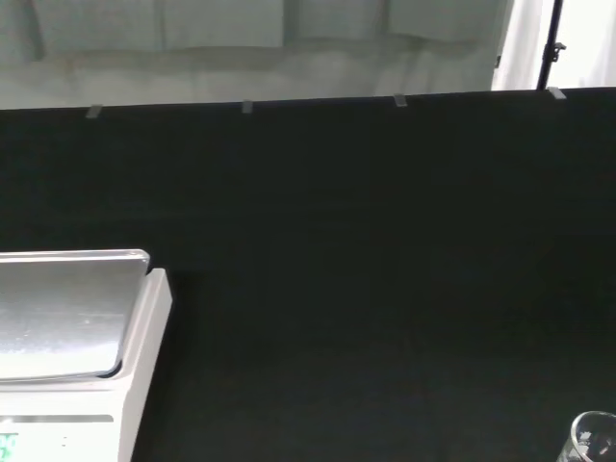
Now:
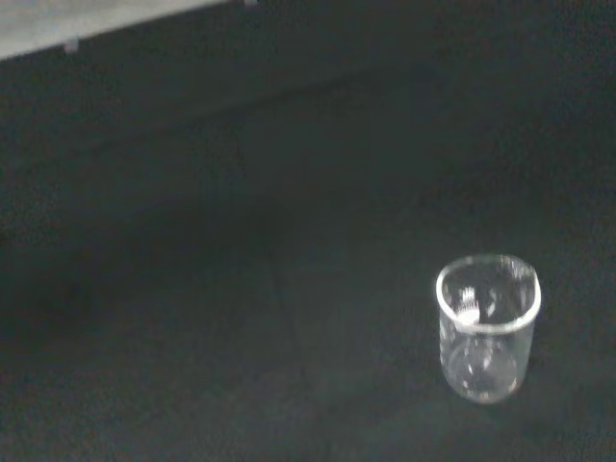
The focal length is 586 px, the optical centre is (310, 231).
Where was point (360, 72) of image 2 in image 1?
[497, 203]
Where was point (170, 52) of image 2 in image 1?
[335, 140]
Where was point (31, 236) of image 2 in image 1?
[226, 280]
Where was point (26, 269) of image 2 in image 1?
[224, 309]
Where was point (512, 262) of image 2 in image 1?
out of view
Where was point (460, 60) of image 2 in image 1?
[584, 214]
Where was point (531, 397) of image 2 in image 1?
out of view
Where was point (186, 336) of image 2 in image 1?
[351, 399]
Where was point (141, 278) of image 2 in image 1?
[314, 340]
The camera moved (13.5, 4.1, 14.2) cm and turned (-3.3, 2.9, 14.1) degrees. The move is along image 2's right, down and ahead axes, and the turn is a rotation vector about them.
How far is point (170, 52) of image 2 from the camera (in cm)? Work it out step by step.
In image 1: (335, 140)
Lens distortion: small
Corrected for the turn = (335, 140) rotated by (3.3, -2.9, -14.1) degrees = (278, 106)
Parallax in x = 278 − 170 = 108 px
Pixels from centre = 278 − 310 = -32 px
Depth = (focal length × move right − pixels from centre × move ahead) ÷ parallax = (586 × 13.5 − (-32) × 14.2) ÷ 108 = (7911 − (-454.4)) ÷ 108 = 8365.4 ÷ 108 = 77.5 cm
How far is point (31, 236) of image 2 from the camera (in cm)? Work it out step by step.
In image 1: (226, 280)
Lens distortion: small
Corrected for the turn = (226, 280) rotated by (3.3, -2.9, -14.1) degrees = (207, 269)
Parallax in x = 207 − 31 = 176 px
Pixels from centre = 207 − 310 = -103 px
Depth = (focal length × move right − pixels from centre × move ahead) ÷ parallax = (586 × 13.5 − (-103) × 14.2) ÷ 176 = (7911 − (-1462.6)) ÷ 176 = 9373.6 ÷ 176 = 53.3 cm
